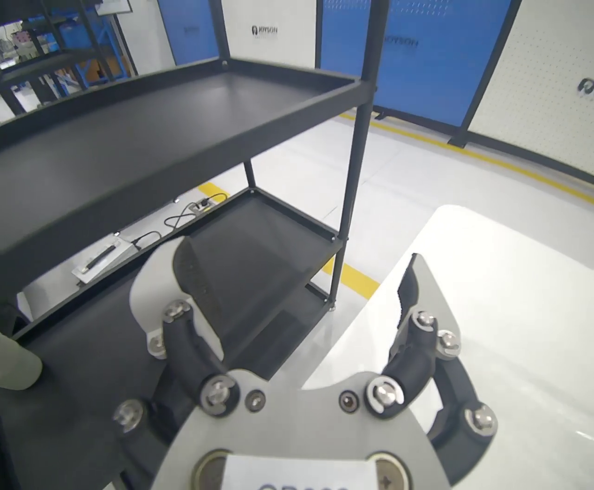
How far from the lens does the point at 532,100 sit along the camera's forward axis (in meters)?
1.344

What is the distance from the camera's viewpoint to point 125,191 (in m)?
0.162

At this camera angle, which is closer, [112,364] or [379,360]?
[379,360]

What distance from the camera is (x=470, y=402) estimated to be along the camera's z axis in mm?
66

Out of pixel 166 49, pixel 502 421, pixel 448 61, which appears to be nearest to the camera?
pixel 502 421

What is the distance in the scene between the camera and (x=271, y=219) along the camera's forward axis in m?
0.648

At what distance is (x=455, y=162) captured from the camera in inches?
63.48

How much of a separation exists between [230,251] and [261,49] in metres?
2.767

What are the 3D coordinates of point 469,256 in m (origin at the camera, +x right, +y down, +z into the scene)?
(0.189, 0.013, 0.246)

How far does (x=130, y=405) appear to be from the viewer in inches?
2.61

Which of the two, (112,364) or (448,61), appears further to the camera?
(448,61)

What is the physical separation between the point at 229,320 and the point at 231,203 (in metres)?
0.377

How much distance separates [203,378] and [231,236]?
0.567m

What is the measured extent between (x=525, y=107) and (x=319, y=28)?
1.814 meters

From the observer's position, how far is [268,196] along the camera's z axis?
0.683 metres

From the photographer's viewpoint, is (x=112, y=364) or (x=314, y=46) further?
(x=314, y=46)

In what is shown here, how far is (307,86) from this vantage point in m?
0.365

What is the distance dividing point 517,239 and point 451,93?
203.2cm

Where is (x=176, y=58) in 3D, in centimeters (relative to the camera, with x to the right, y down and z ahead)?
(-172.5, -254.5, 284.1)

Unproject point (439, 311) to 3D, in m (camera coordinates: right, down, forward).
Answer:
(0.057, 0.028, 0.091)

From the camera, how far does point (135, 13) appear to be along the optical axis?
89.95 inches

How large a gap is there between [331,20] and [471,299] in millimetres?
2544

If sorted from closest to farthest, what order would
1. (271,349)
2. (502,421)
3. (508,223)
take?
1. (502,421)
2. (271,349)
3. (508,223)
